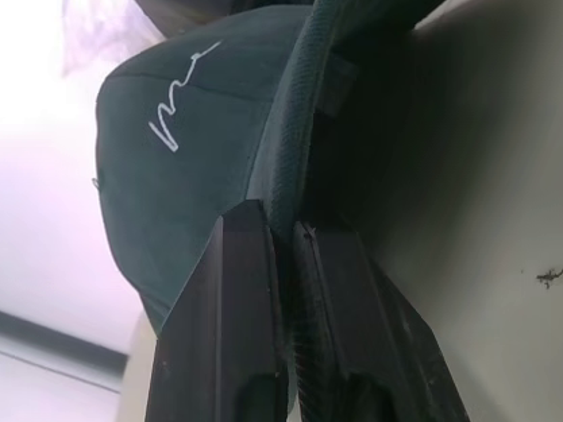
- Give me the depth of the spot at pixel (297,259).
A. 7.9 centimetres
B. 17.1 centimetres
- A
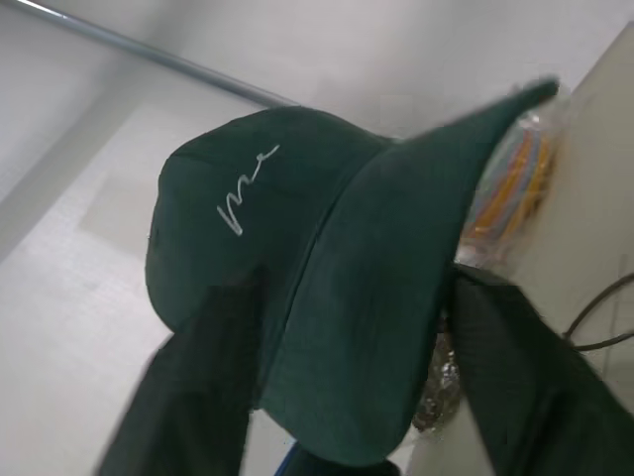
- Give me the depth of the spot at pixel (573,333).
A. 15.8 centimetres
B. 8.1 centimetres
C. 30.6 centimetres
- C
